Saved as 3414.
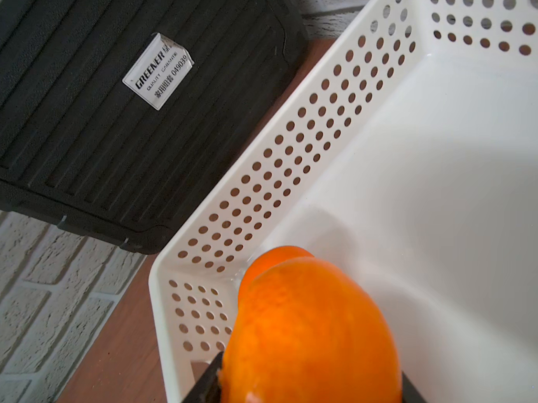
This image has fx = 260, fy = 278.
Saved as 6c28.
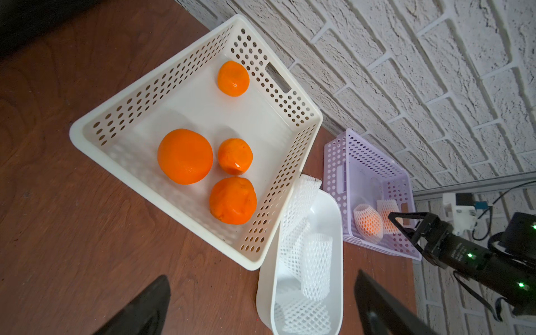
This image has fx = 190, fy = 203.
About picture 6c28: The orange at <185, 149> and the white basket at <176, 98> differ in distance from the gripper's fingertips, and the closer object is the orange.
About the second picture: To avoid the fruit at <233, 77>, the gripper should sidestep right.
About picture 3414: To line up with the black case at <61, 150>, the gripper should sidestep left.
